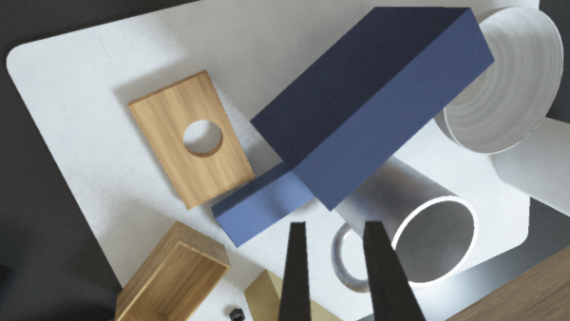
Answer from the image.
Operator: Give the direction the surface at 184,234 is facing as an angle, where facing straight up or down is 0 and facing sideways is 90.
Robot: about 90 deg
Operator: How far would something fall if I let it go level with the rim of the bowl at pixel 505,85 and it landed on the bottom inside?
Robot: about 0.05 meters
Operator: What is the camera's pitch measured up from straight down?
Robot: about 28 deg
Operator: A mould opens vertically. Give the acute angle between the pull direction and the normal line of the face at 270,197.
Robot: about 0 deg
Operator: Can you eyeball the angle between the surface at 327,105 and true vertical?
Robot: about 0 deg
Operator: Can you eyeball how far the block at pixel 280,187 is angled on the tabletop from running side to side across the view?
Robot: about 28 deg
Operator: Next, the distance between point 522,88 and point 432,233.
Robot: about 0.16 meters
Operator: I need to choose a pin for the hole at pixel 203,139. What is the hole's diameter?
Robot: about 0.03 meters
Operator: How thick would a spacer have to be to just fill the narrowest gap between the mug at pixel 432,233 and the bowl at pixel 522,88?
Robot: about 0.04 meters
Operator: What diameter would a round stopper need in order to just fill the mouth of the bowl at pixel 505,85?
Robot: about 0.12 meters
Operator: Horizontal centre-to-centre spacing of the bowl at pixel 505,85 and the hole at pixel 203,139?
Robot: about 0.24 meters
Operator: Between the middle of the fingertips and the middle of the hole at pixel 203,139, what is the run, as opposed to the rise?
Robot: about 0.03 meters
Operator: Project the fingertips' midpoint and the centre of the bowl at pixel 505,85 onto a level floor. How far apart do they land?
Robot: about 0.21 meters
